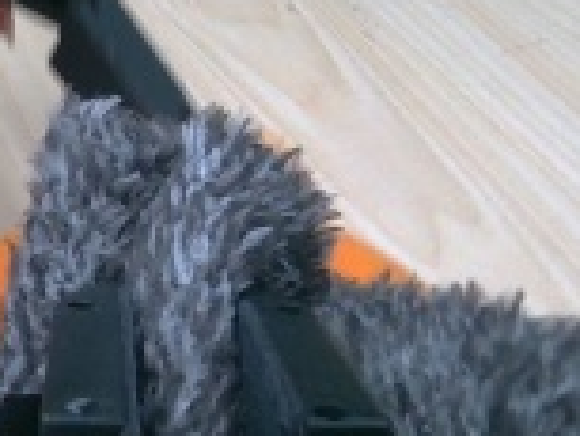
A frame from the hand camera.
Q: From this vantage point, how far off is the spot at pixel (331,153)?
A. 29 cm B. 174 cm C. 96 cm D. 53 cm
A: A.
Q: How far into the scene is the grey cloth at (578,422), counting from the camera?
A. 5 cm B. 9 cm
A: B.
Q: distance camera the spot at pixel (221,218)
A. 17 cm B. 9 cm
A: B.
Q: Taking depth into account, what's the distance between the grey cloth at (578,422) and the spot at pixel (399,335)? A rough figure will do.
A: 2 cm
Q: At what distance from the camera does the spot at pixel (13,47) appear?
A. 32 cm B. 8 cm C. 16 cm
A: A.
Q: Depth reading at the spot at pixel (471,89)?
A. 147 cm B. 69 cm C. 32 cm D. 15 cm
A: C.
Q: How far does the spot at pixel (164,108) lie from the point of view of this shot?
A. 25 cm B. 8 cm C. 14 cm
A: C.
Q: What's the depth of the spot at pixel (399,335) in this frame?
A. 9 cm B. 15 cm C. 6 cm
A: A.
